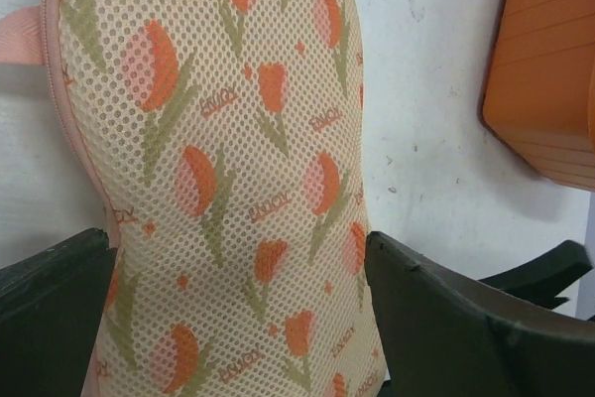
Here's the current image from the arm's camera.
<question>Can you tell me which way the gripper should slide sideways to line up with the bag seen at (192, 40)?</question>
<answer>left</answer>
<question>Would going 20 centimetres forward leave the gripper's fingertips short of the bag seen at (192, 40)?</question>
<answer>no</answer>
